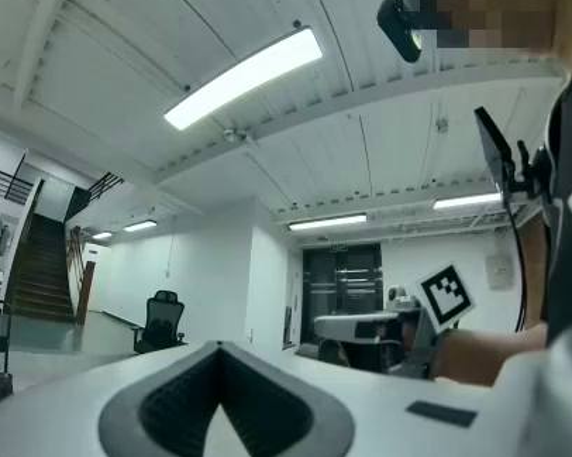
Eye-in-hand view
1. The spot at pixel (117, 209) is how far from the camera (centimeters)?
The camera is 347.4 centimeters from the spot at pixel (117, 209).
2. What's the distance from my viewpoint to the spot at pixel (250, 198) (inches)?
137.8 inches from the camera.
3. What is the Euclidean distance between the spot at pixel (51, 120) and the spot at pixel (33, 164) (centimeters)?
715.2 centimeters or so.
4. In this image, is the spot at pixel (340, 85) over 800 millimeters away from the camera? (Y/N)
Y
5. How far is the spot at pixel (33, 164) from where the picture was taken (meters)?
The depth is 4.137 meters.
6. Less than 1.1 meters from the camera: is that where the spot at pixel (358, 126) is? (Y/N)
N
